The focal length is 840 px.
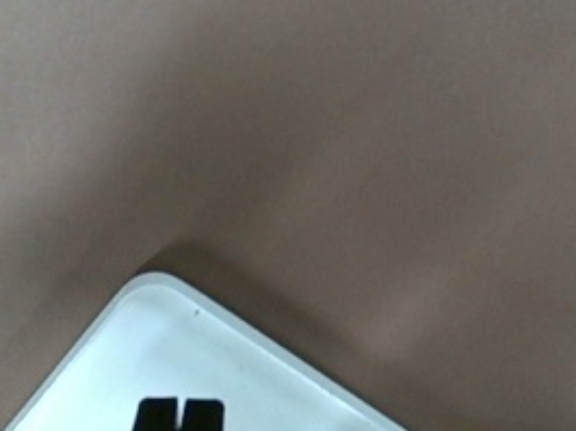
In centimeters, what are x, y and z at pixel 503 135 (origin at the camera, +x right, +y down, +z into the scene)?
(5.7, -2.2, 22.7)

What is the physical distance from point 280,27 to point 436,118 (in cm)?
4.8

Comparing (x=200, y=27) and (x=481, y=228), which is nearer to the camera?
(x=200, y=27)

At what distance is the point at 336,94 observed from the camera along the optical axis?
0.216 m

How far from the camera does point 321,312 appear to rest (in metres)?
0.239

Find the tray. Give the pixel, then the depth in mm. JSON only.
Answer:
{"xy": [247, 393], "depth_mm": 242}

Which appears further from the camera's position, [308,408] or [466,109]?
[308,408]

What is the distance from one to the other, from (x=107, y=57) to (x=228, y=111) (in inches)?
1.32

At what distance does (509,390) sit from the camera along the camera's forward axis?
0.258m

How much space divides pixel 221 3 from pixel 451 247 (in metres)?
0.093

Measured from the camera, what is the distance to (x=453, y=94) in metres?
0.221

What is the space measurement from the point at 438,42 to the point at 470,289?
72 millimetres

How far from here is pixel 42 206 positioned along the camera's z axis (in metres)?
0.215

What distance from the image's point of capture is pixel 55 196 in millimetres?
214

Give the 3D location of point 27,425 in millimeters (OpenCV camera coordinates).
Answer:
(-73, 58, 235)

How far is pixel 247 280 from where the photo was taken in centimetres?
23.2

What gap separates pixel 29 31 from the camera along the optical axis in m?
0.198

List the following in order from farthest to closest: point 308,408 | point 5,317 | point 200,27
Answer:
1. point 308,408
2. point 5,317
3. point 200,27
